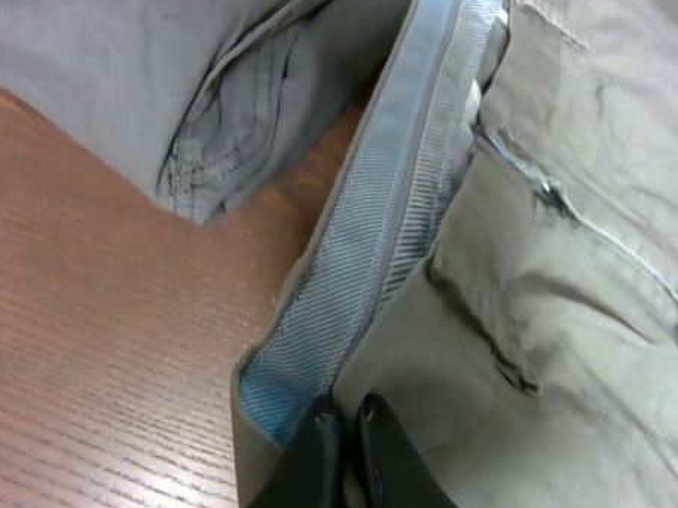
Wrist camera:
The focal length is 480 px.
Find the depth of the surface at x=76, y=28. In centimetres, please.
18.1 centimetres
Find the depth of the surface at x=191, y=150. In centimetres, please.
19.4 centimetres
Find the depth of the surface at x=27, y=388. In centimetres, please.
20.3 centimetres
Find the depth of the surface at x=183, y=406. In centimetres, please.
21.0 centimetres
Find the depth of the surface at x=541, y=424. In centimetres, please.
22.6 centimetres
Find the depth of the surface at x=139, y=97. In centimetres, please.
18.1 centimetres
